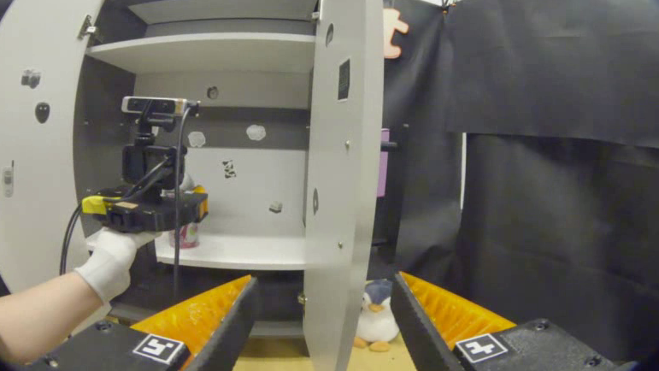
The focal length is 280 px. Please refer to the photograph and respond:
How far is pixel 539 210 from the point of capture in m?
0.685

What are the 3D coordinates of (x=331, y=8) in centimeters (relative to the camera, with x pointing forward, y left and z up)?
(29.2, -0.5, 26.5)

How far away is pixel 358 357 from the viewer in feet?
1.872

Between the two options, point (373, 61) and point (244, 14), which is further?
point (244, 14)

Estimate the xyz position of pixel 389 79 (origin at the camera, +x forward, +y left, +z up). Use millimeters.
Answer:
(927, -226, 446)

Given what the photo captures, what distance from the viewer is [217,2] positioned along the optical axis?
0.448 meters

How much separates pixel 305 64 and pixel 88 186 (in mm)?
553

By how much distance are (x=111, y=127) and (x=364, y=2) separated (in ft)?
1.976

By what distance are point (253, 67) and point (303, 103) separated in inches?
6.24

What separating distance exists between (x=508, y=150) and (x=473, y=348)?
91.2 cm

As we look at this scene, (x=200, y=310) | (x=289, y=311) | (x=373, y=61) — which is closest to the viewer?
(x=200, y=310)

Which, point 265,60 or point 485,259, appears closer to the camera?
point 265,60

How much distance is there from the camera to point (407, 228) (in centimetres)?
106.2

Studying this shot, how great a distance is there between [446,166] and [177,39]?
102.1cm

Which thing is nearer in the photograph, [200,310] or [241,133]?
[200,310]

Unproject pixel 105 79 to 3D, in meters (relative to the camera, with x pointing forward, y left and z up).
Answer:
(0.392, 0.480, 0.250)

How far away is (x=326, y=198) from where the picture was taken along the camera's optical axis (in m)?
0.301

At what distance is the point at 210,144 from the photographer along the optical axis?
61.2 cm

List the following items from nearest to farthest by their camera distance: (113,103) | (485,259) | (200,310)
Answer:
(200,310), (113,103), (485,259)

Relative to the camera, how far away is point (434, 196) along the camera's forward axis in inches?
41.28

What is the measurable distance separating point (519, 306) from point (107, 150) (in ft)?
4.430

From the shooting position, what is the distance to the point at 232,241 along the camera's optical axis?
1.750 ft

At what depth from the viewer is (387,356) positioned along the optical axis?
57.0cm
